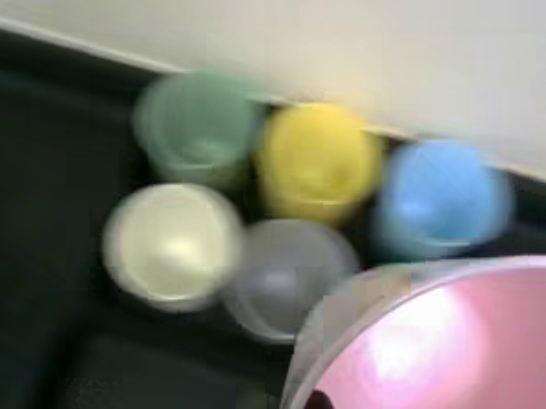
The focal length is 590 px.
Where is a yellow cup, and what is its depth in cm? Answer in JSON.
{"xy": [320, 154], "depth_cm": 42.5}
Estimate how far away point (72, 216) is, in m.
0.468
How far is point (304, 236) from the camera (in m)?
0.389
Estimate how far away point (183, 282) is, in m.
0.379
